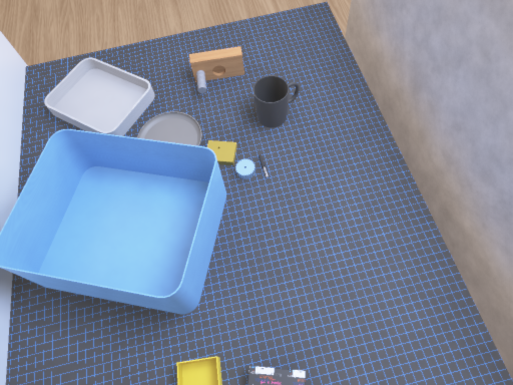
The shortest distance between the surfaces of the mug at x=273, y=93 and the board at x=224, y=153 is 0.088 metres.
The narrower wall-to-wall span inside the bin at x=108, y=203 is 0.306 metres.
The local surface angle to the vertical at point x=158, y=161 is 0°.
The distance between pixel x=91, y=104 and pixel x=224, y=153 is 0.422 metres.
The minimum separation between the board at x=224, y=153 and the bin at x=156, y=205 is 0.049 metres.
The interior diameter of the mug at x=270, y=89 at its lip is 0.082 metres.
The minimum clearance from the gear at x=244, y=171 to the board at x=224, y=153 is 0.012 metres.
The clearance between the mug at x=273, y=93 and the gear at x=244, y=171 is 0.115 metres.
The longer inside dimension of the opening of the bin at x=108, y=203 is 0.368 metres.
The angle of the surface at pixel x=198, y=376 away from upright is 90°.
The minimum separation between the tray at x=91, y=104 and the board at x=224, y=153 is 0.218 metres.
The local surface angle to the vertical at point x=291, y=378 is 90°.
